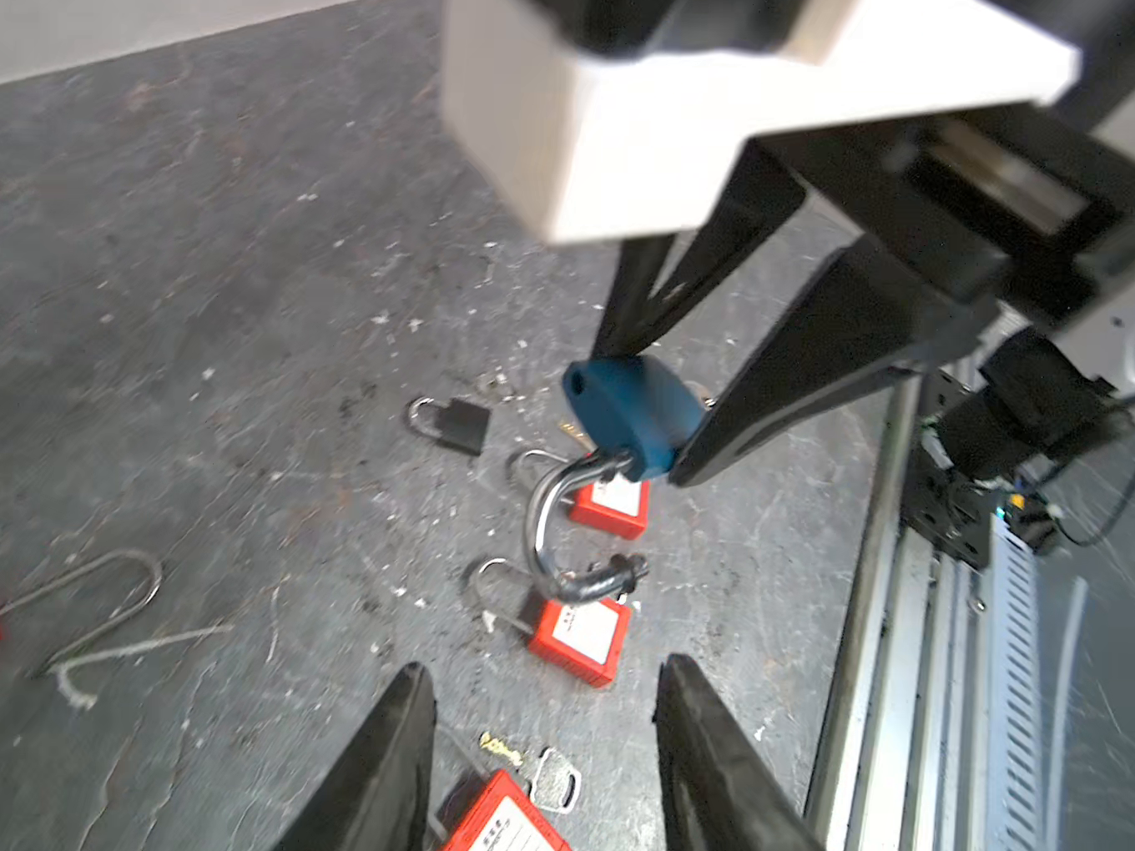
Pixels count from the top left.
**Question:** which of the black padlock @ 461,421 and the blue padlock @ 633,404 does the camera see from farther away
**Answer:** The black padlock

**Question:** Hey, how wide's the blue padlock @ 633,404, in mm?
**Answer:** 35 millimetres

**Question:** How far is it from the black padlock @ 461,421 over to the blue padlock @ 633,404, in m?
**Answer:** 0.221 metres

